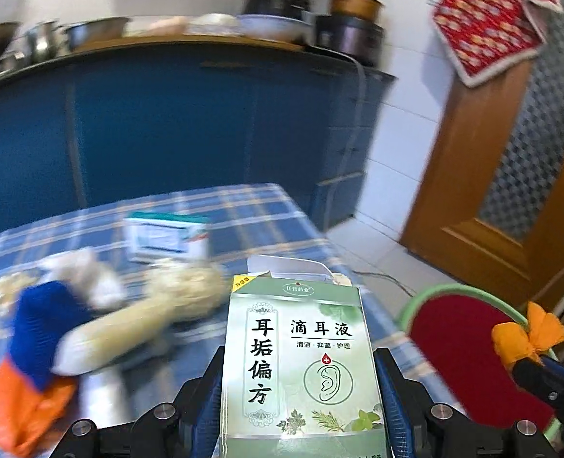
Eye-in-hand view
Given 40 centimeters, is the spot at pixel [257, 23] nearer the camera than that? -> no
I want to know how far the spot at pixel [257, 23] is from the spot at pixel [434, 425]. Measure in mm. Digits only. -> 889
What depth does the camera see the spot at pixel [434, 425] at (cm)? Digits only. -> 6
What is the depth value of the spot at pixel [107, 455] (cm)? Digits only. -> 5
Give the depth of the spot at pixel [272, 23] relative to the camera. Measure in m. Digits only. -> 0.68
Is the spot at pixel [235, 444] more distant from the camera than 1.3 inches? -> yes
